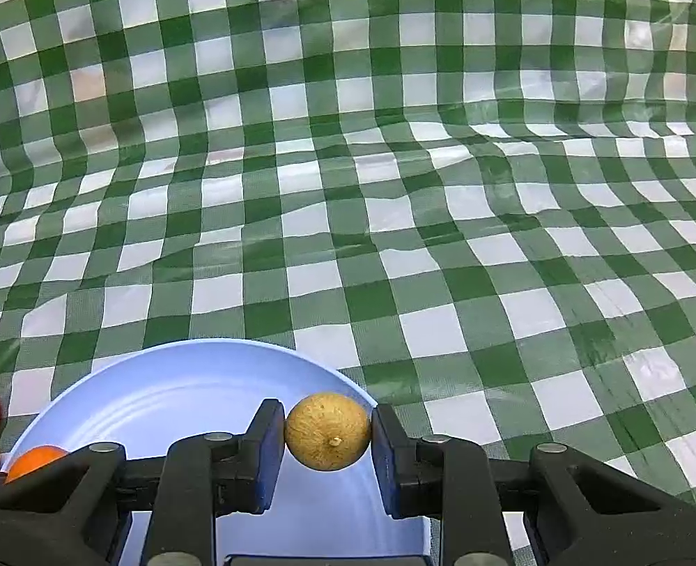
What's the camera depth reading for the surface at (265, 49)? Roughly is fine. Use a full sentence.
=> Seen from the camera, the surface at (265, 49) lies at a depth of 43 centimeters.
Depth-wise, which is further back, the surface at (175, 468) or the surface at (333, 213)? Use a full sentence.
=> As for the surface at (175, 468) and the surface at (333, 213), the farther away is the surface at (333, 213).
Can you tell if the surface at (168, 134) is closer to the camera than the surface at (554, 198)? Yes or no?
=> no
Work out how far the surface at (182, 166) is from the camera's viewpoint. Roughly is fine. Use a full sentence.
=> The surface at (182, 166) is at a depth of 43 centimeters.
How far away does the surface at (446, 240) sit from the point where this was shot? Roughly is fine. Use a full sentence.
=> The surface at (446, 240) sits 35 centimeters from the camera.
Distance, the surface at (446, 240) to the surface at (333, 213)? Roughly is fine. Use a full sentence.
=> The distance of the surface at (446, 240) from the surface at (333, 213) is about 8 centimeters.
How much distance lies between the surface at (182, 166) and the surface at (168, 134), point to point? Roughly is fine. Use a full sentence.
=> The segment joining the surface at (182, 166) and the surface at (168, 134) has a length of 5 centimeters.
